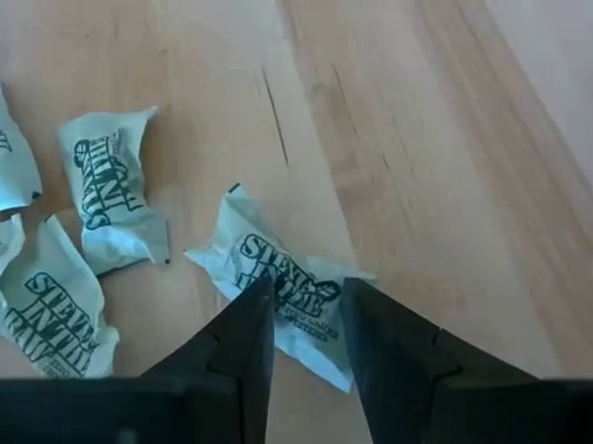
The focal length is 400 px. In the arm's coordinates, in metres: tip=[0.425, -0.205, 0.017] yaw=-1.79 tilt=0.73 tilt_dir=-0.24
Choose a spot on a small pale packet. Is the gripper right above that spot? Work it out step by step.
Small pale packet: at (242, 253)
Going straight down, the gripper lands at: (309, 295)
Error right in the picture ≈ -0.018 m
Error up in the picture ≈ 0.009 m
Picture right, in the arm's axes = (cos(yaw), sin(yaw)) = (cos(-1.79), sin(-1.79)) = (-0.217, -0.976)
Picture up, in the arm's axes = (-sin(yaw), cos(yaw)) = (0.976, -0.217)
Move = error right * picture right + error up * picture up = -0.018 * (-0.217, -0.976) + 0.009 * (0.976, -0.217) = (0.013, 0.016) m
Target = tip + move = (0.425, -0.205) + (0.013, 0.016) = (0.438, -0.189) m
Distance to move = sqrt(0.013^2 + 0.016^2) = 0.021 m
Lined up (within 0.02 m)? 0.021 >= 0.02, so no
